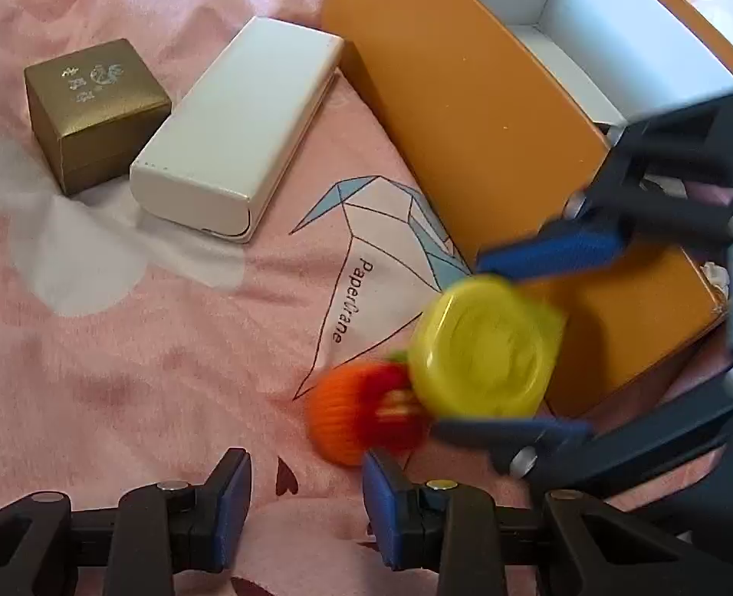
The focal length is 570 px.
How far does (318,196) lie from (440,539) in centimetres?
17.8

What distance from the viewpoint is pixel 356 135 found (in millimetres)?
275

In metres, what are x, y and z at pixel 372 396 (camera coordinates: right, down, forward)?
(0.002, 0.030, 0.172)

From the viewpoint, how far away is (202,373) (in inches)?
7.20

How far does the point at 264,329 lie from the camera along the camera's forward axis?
0.214 m

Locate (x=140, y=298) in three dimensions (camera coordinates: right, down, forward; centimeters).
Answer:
(-7.7, 0.0, 18.8)

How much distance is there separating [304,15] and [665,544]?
33.3cm

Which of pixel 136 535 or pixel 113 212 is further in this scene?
pixel 113 212

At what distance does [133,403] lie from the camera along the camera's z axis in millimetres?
154

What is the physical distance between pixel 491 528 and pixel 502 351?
8.7 centimetres

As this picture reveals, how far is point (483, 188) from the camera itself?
0.801 ft

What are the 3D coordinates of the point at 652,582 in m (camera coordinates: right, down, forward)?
(0.039, 0.037, 0.063)

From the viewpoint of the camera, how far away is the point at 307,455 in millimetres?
186

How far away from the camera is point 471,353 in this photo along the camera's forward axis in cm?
16.6

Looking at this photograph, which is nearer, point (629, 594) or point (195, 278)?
point (629, 594)

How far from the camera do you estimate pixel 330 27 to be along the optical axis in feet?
1.022

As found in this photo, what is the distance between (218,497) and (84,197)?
0.155 m

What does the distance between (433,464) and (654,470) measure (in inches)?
3.50

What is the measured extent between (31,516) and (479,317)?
0.130 meters

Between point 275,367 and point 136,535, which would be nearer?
point 136,535

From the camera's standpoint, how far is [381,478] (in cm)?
12.3
